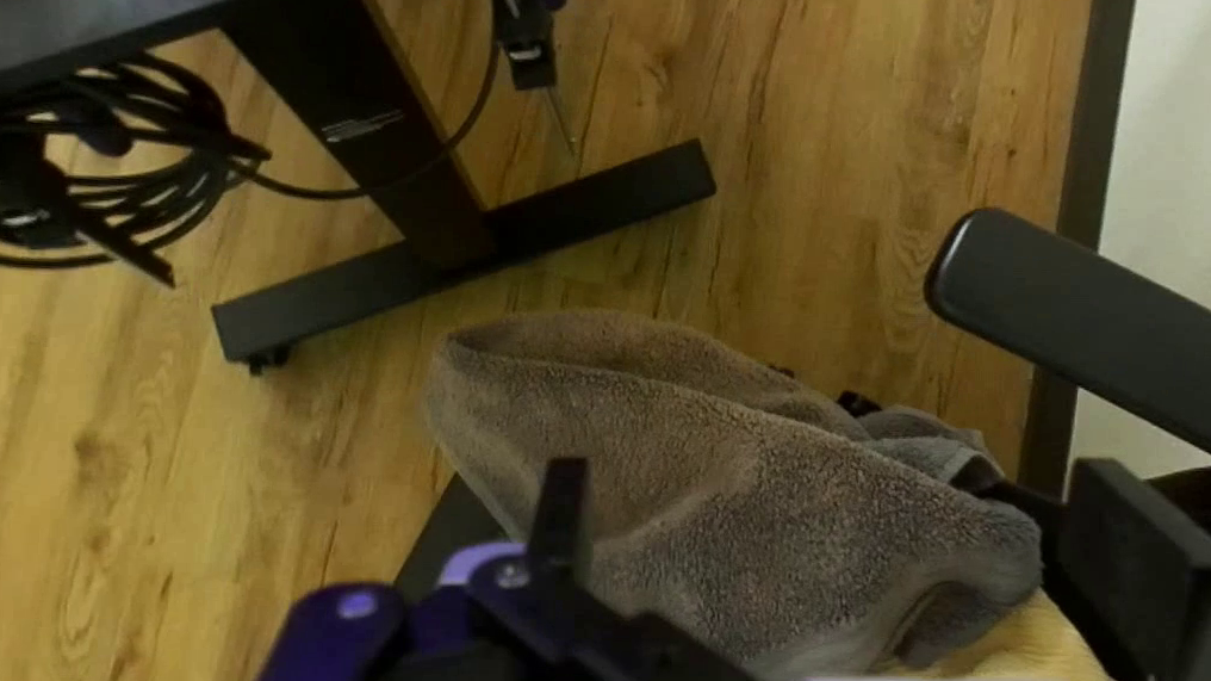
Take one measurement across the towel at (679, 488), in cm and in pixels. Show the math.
True size ≈ 38.2 cm
Opposite edges: (425, 397), (1012, 607)
Size in pixels = √((1012 − 425)² + (607 − 397)²) = 623 px
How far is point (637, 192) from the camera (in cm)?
101.9
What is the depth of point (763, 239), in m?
1.095
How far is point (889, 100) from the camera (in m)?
1.123
